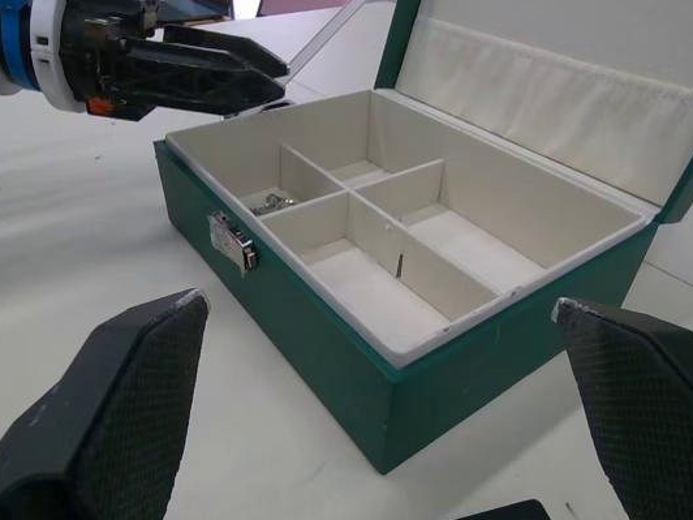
Q: What is the distance between the camera and point (226, 319)? A rough figure will do.
A: 265 mm
Q: What's the z-distance of point (163, 405) from the camera? A rough figure will do.
A: 77 mm
Q: When you look at this photo, can you tell me which of the two, point (235, 124) or point (491, 473), is positioned farther away from the camera that took it?
A: point (235, 124)
Q: need distance point (188, 55) to point (163, 405)
A rough figure will do.
A: 221 mm
